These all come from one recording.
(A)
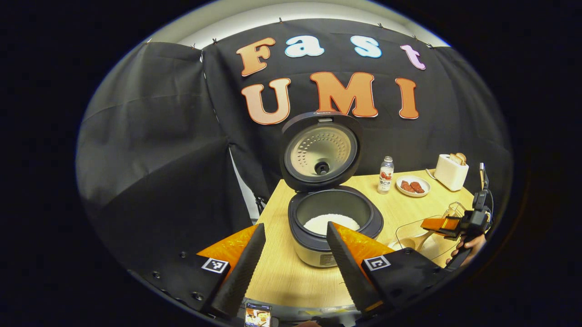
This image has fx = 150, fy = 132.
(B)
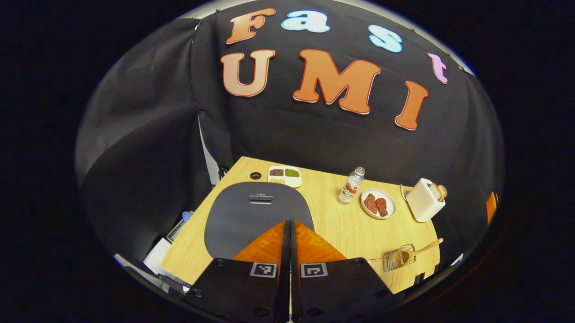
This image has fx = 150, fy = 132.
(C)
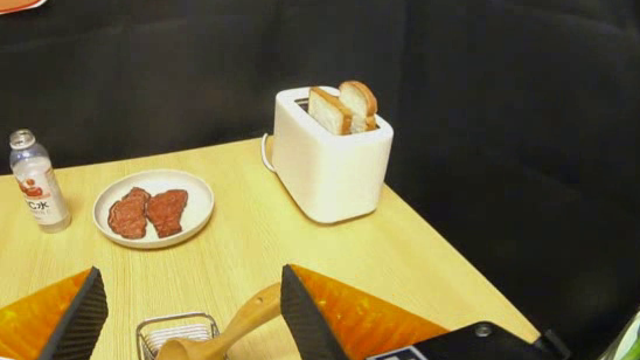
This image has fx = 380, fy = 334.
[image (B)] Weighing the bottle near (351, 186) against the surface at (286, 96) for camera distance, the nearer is the bottle near (351, 186).
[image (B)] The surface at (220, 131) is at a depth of 36.7 in.
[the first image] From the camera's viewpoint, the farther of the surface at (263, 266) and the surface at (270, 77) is the surface at (270, 77).
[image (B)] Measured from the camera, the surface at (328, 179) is 28.8 in away.
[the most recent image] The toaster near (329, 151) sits 19.5 in from the camera.
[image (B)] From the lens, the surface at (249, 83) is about 24.5 in away.
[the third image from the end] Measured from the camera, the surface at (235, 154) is 41.1 in away.
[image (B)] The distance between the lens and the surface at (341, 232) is 17.3 in.
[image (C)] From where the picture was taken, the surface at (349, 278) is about 19.2 in away.
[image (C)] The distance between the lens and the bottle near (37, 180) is 16.9 in.
